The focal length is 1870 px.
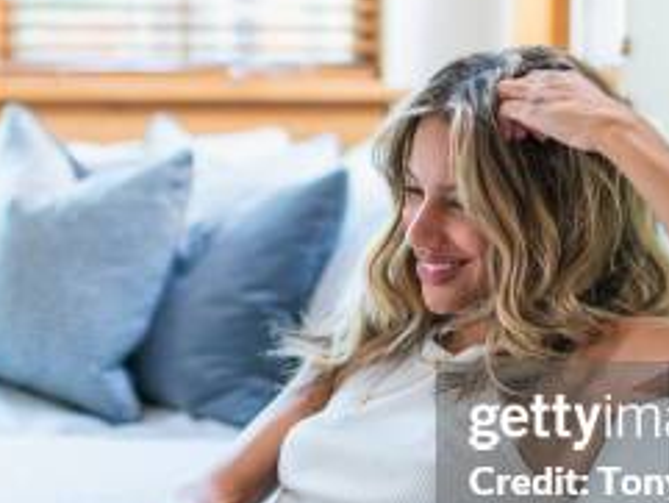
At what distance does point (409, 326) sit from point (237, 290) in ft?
4.14

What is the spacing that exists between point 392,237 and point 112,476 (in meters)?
0.93

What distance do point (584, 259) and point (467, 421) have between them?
20 cm

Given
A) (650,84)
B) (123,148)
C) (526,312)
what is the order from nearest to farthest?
(526,312)
(650,84)
(123,148)

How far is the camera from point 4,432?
120 inches

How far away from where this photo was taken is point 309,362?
1926mm

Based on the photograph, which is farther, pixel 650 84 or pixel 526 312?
pixel 650 84

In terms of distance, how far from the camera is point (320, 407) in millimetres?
1902

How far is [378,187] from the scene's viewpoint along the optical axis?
3.24 meters

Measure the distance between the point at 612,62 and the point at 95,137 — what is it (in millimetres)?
1270

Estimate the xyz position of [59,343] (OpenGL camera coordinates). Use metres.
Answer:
(-0.47, -0.16, -3.16)

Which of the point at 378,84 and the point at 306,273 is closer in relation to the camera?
the point at 306,273

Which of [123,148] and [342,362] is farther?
[123,148]

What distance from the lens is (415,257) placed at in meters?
1.89

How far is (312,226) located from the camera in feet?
10.3

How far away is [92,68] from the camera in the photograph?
4.34m

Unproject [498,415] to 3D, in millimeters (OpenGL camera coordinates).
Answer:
(149, -149, -1702)

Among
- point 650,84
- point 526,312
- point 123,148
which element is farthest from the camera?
point 123,148

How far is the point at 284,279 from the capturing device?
10.2 feet

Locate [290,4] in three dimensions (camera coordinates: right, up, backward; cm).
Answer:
(-10, 58, -438)

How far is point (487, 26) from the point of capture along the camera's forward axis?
4.31 m

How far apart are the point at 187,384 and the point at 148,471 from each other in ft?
1.35

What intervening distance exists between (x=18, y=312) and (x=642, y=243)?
1614mm
